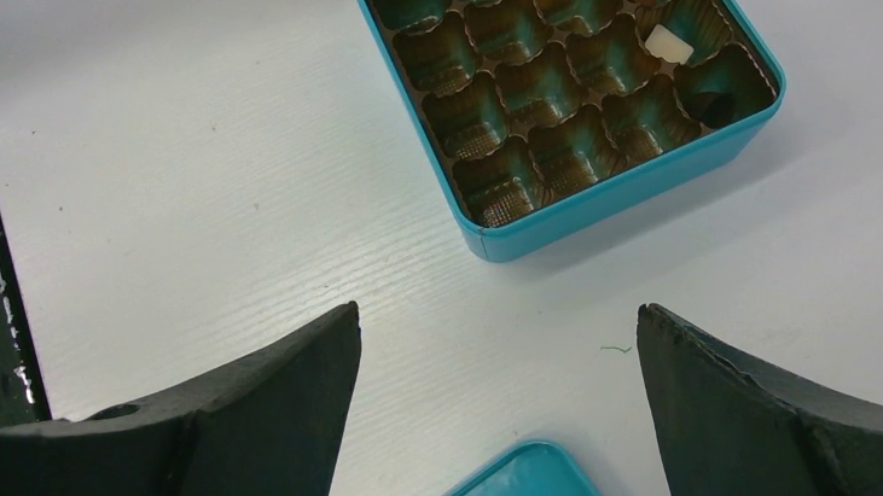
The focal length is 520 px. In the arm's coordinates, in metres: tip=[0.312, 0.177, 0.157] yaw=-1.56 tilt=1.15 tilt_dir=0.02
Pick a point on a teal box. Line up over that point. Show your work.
Teal box: at (574, 120)
Where the gripper would land: (506, 352)
Offset right in the picture ≈ 0.037 m
Offset up in the picture ≈ 0.121 m
Picture right, in the arm's axes = (cos(yaw), sin(yaw)) = (cos(-1.56), sin(-1.56)) = (0.011, -1.000)
Picture up, in the arm's axes = (-sin(yaw), cos(yaw)) = (1.000, 0.011)
Move = offset right × picture right + offset up × picture up = 0.037 × (0.011, -1.000) + 0.121 × (1.000, 0.011) = (0.121, -0.036) m
Target = tip + move = (0.312, 0.177) + (0.121, -0.036) = (0.433, 0.141) m
Length of the move = √(0.121² + (-0.036)²) = 0.126 m
Lined up before moving (within 0.02 m)? 0.126 ≥ 0.02, so no
